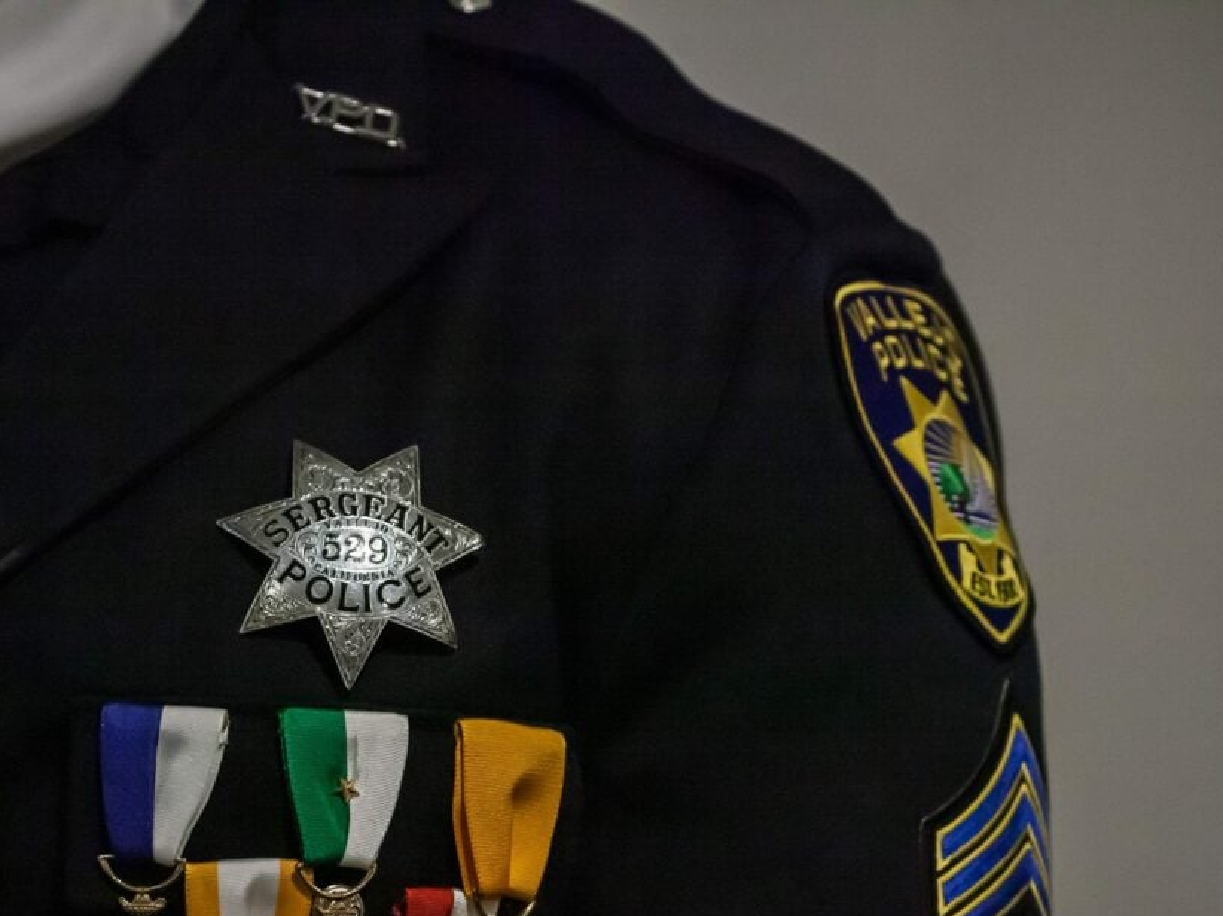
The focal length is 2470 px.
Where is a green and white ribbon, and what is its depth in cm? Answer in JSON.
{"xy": [342, 781], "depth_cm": 68.8}
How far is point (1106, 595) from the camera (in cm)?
95.1
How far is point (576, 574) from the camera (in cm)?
72.7
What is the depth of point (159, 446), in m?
0.691
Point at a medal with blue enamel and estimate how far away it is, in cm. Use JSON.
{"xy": [145, 829], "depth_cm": 67.3}
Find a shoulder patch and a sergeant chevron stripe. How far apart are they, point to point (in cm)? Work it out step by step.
Shoulder patch: at (935, 445), depth ≈ 74.6 cm
Sergeant chevron stripe: at (990, 851), depth ≈ 72.0 cm
Offset in the image plane ≈ 12.1 cm
Depth offset = 74.6 − 72.0 = 2.6 cm
Total distance = √(offset in the image plane² + depth offset²) = √(12.1² + 2.6²) = 12.4 cm
